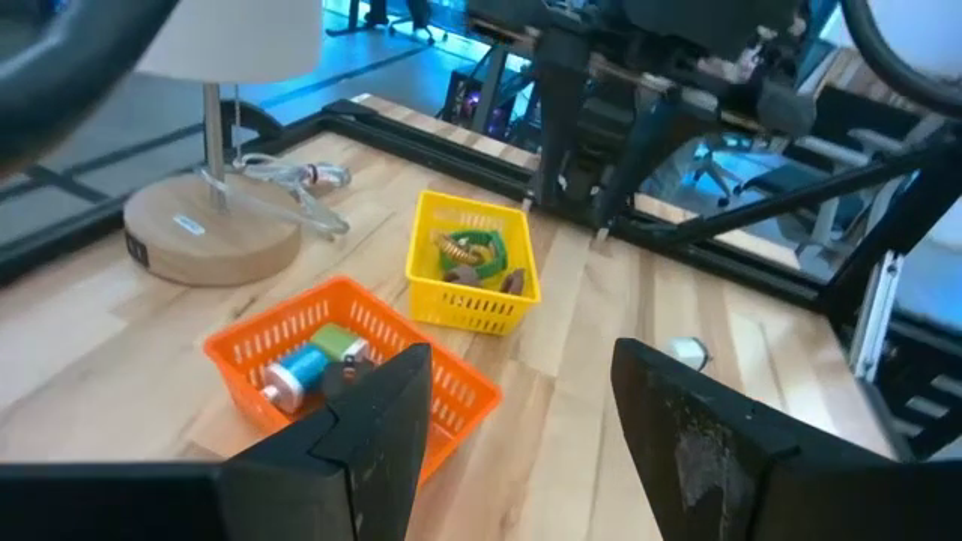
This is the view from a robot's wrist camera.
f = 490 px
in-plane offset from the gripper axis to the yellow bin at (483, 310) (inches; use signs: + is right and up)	(-0.5, -4.5)
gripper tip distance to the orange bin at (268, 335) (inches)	10.4
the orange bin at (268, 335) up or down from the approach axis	down
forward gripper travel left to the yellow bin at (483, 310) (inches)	11.2
